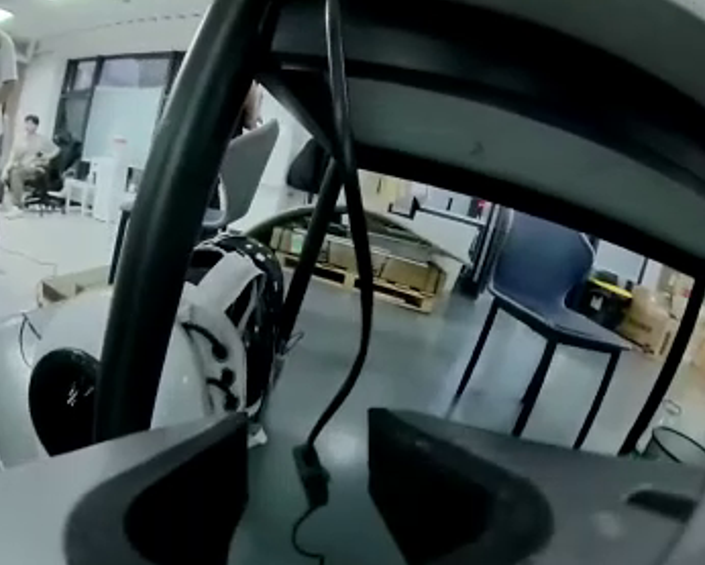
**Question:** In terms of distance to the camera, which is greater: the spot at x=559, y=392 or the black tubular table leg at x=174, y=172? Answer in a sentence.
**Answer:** The spot at x=559, y=392 is deeper.

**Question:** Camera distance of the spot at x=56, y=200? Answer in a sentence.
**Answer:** The camera is 9.6 feet from the spot at x=56, y=200.

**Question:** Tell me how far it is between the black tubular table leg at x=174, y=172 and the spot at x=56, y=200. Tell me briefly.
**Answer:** Around 15.9 feet.

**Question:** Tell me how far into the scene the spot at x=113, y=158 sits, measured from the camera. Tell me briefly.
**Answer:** Close to 9.7 feet.

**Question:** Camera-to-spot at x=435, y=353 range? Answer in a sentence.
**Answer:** The camera is 4.8 feet from the spot at x=435, y=353.

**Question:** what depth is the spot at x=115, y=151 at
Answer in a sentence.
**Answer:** That's 9.7 feet.

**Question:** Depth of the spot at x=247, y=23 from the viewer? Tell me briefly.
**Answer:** Roughly 0.5 feet from the viewpoint.

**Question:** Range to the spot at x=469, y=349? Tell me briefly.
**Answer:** Close to 5.4 feet.

